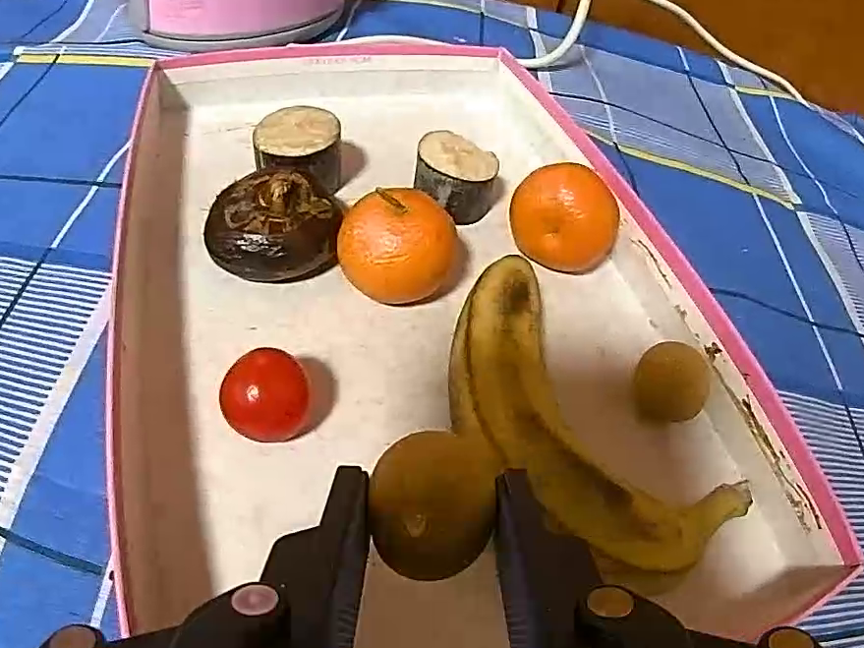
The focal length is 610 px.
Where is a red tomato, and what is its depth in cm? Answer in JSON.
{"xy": [263, 395], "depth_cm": 15.3}
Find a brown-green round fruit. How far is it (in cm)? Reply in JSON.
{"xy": [431, 511], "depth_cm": 10.7}
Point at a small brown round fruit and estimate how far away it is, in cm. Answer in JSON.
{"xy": [671, 381], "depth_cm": 18.2}
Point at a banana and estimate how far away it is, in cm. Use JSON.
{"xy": [532, 418], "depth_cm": 15.3}
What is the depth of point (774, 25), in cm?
45.7
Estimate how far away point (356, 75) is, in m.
0.29
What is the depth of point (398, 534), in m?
0.11
